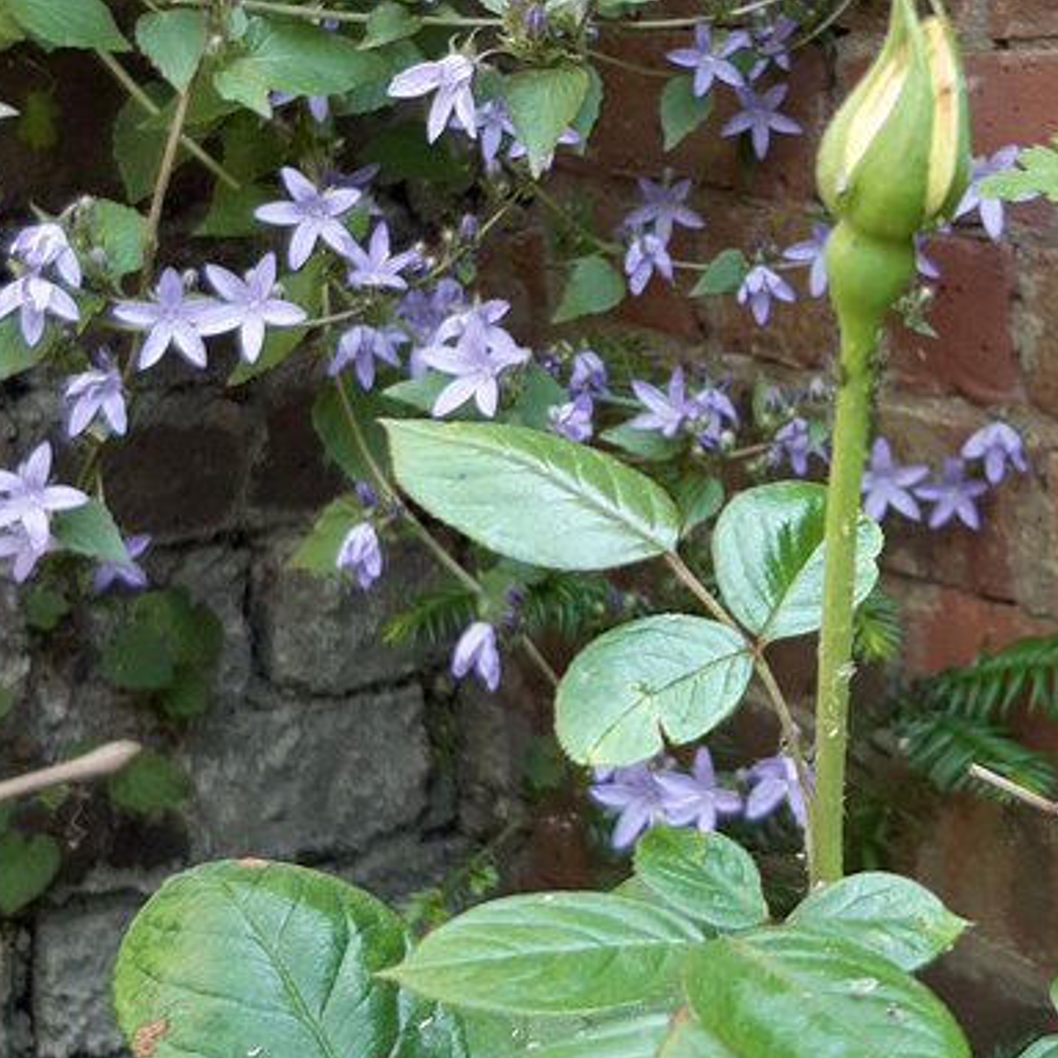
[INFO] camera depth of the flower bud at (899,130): 48.3 centimetres.
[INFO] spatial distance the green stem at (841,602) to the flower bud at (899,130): 9.1 centimetres.
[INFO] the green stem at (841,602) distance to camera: 52.6 centimetres.
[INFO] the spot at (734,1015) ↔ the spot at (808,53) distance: 82.8 centimetres.
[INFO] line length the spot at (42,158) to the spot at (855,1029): 93.2 centimetres.
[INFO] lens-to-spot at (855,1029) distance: 47.3 centimetres.
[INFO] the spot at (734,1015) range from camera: 47.3 centimetres.
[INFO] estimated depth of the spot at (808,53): 127.1 centimetres.
